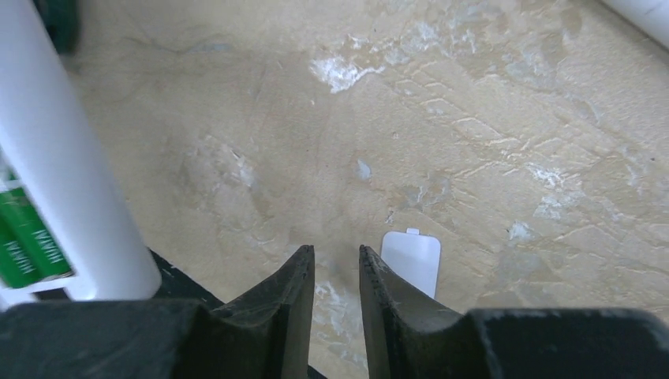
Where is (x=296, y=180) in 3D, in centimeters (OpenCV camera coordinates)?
(-2.3, -0.7, 17.5)

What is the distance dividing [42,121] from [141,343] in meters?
0.085

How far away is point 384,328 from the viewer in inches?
2.83

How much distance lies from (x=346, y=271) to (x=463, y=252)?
0.058 metres

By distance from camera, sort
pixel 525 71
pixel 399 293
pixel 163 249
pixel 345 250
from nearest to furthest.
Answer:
pixel 399 293 → pixel 525 71 → pixel 345 250 → pixel 163 249

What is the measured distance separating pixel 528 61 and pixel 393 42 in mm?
58

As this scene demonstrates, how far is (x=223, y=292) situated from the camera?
195mm

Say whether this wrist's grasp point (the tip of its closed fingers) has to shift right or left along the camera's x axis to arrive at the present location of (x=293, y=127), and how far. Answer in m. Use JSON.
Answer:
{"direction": "left", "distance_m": 0.022}

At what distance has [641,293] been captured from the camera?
14.7cm

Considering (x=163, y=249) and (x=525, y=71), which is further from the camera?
(x=163, y=249)

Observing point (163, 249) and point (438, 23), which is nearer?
point (438, 23)

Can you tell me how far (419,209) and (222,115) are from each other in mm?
111

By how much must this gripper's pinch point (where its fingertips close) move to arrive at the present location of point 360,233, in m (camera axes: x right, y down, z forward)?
(0.012, -0.007, 0.023)

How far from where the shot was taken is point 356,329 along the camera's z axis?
7.08 inches

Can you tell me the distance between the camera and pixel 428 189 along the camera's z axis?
0.161 meters

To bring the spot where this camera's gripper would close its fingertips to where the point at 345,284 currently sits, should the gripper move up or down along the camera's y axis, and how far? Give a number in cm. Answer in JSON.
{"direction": "down", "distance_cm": 2.1}

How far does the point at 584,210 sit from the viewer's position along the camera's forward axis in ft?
0.482

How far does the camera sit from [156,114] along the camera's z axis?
7.37 inches

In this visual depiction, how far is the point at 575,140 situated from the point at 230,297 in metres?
0.188

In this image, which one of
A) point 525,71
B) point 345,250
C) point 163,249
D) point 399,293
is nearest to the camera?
point 399,293

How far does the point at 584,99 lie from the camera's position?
0.461 feet

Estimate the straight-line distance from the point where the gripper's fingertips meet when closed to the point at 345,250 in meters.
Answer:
0.027

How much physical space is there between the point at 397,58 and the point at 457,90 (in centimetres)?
3.1

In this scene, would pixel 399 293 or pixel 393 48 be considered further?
pixel 393 48

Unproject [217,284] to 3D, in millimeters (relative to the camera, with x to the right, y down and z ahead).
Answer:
(-71, 52, 195)

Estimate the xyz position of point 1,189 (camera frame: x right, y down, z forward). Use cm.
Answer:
(-8.5, -0.1, 8.5)

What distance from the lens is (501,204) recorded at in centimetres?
15.4
